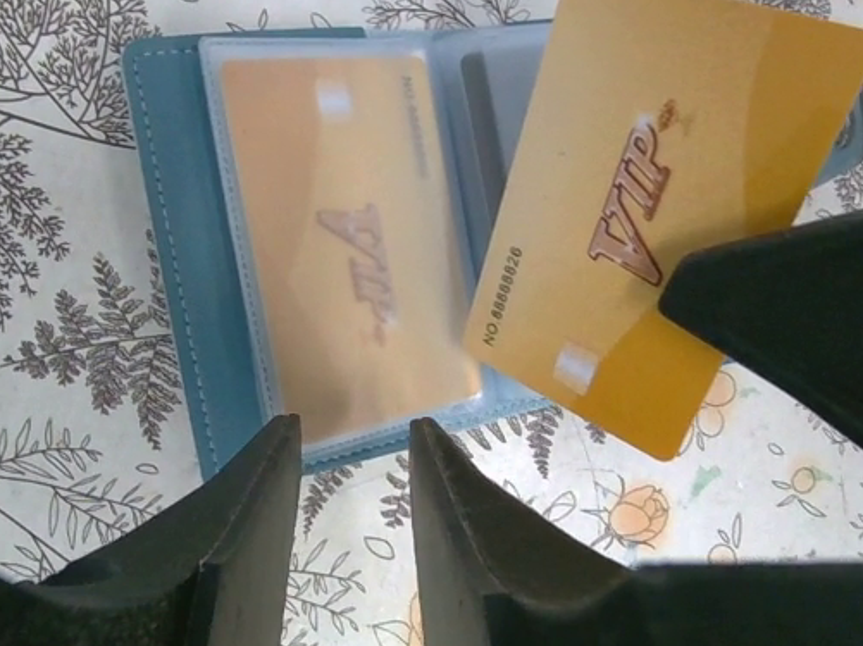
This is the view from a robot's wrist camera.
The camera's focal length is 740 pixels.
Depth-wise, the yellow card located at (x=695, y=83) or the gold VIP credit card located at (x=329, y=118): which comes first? the yellow card
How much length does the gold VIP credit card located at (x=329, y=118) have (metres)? approximately 0.088 m
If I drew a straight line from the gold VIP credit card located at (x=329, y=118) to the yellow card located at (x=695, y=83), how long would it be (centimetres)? approximately 8.1 cm
